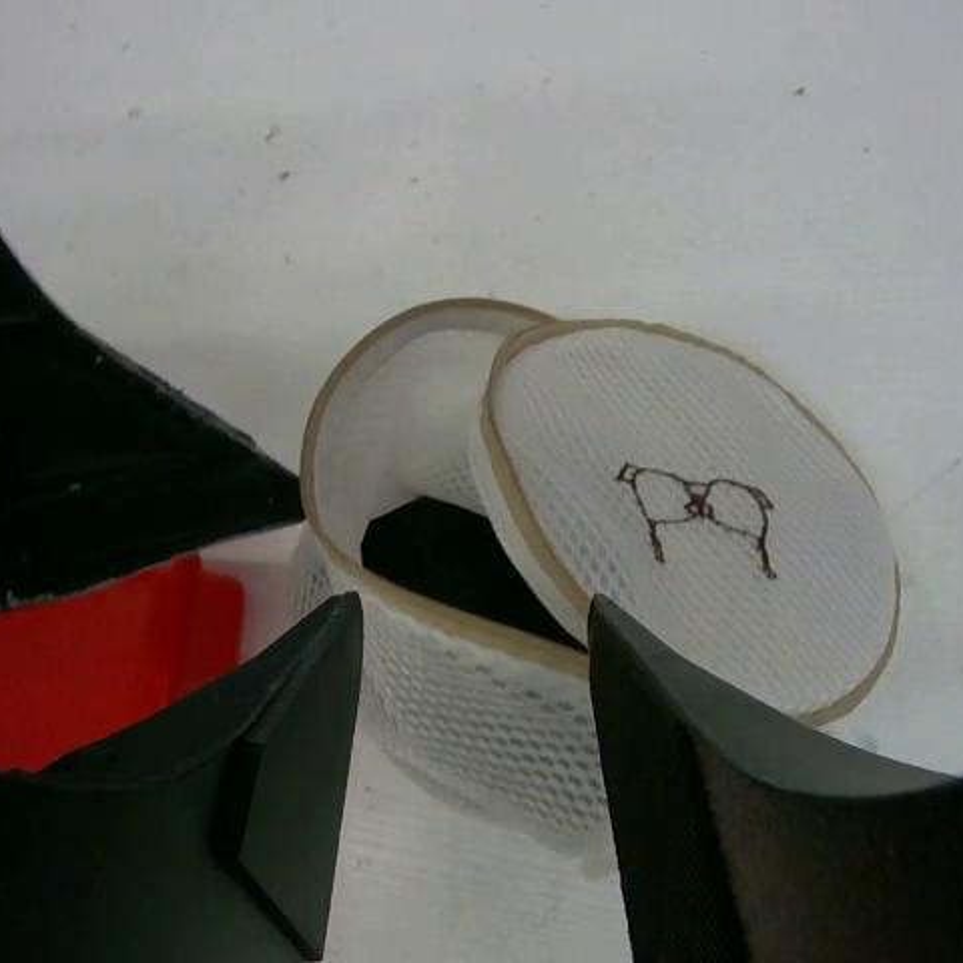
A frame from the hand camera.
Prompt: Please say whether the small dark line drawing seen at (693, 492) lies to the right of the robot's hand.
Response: yes

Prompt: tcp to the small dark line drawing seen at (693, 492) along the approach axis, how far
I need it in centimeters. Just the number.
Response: 8.0

